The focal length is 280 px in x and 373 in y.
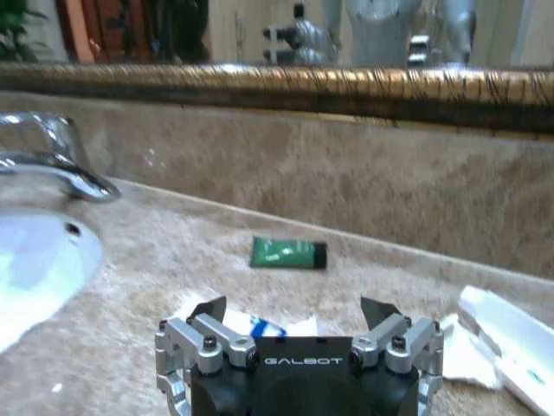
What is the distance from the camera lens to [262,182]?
0.46 m

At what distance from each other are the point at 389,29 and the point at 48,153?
1.09m

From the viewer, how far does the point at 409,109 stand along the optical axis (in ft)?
1.13

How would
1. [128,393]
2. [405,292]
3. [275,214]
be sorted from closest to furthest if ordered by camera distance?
[128,393]
[405,292]
[275,214]

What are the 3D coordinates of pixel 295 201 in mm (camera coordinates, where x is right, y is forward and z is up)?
(26, 446, 15)

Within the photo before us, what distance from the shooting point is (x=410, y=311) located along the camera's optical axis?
0.989 ft

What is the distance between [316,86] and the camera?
1.223 feet

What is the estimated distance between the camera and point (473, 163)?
334 millimetres

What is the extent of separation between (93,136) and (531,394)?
74.6cm

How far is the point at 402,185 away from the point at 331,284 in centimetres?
14.2

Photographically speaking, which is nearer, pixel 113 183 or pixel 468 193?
pixel 468 193

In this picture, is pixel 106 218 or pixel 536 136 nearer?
pixel 536 136

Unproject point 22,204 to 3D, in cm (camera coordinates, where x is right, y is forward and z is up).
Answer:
(-49.2, 53.6, 1.4)

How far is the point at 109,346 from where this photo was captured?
0.901ft

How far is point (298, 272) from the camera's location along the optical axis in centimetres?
35.7

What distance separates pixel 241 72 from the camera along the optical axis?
1.355 feet

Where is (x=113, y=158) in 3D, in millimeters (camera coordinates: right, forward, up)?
(-352, 596, 90)

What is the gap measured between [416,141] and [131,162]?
52.9cm

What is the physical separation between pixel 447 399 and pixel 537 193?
0.729 feet

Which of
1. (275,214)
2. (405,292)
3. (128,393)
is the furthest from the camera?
(275,214)

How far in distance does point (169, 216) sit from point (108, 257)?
0.363 ft

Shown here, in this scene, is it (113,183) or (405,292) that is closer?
(405,292)

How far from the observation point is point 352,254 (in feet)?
1.26
